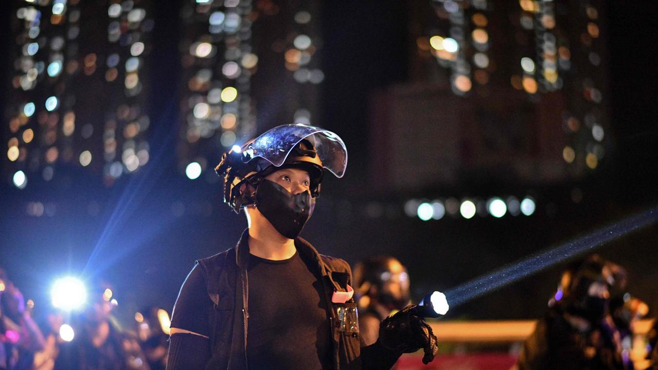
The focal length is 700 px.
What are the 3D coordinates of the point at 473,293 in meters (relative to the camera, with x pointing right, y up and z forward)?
(0.72, -0.54, 3.50)

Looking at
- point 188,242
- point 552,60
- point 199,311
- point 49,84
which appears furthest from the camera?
point 552,60

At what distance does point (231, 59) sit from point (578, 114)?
101 ft

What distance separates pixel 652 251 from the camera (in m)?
18.4

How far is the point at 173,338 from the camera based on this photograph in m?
2.76

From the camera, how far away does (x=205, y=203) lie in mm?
33312

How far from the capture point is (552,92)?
137 ft

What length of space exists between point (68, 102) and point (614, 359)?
45115mm

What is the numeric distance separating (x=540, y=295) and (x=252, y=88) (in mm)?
41975

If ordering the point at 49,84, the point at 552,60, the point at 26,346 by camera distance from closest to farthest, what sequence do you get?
the point at 26,346, the point at 49,84, the point at 552,60

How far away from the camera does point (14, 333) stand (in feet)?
18.2

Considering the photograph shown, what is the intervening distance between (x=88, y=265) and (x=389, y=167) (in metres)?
29.1

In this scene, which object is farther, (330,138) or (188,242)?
(188,242)

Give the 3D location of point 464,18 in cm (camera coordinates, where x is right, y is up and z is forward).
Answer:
(1200, 1473, 6194)

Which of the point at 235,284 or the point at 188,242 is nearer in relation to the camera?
the point at 235,284

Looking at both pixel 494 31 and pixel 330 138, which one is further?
pixel 494 31

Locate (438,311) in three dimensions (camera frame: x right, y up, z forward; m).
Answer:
(0.42, -0.48, 2.65)

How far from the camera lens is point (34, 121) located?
1341 inches

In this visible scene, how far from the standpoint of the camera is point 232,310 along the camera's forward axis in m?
2.83

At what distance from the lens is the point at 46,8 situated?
2362cm

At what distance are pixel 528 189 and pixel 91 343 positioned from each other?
106 feet

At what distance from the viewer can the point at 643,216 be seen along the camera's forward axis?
19.3m

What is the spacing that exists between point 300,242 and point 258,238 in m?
0.21
